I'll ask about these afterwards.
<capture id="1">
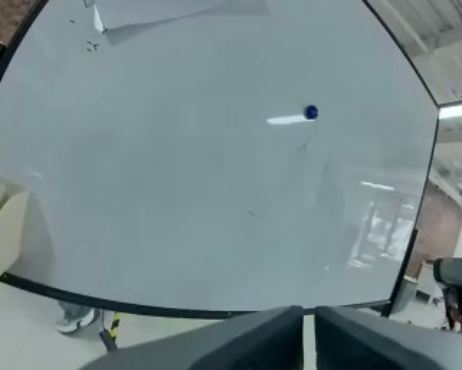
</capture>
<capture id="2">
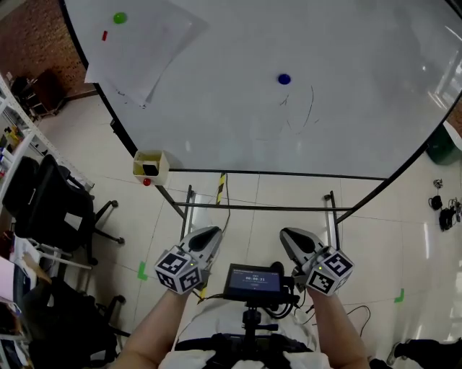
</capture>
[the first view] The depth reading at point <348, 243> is 54.4cm.
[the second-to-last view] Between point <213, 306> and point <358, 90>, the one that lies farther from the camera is point <358, 90>.
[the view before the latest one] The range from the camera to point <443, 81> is 163.6cm.
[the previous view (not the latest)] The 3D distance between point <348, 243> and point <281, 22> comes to 59.8cm.
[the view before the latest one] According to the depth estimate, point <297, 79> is 43.7cm from the camera.
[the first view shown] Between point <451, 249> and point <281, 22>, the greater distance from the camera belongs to point <451, 249>.
